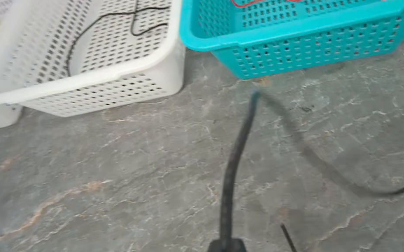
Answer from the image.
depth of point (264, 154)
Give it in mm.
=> About 320 mm.
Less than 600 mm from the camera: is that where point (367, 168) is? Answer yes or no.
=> Yes.
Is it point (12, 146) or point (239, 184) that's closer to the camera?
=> Point (239, 184).
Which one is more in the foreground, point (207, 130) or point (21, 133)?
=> Point (207, 130).
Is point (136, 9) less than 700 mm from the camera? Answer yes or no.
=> Yes.
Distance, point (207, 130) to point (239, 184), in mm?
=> About 74 mm.
